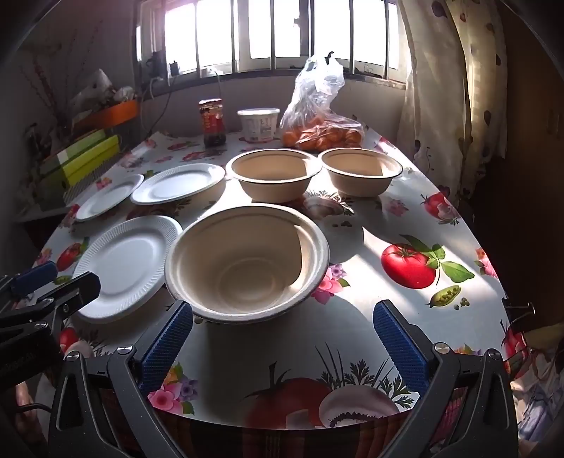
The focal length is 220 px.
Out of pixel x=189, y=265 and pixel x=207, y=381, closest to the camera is pixel x=207, y=381.
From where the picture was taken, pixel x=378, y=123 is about 67.7 centimeters away.
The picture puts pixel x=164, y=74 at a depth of 58.2 centimeters.
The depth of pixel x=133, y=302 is 16.2 centimeters.
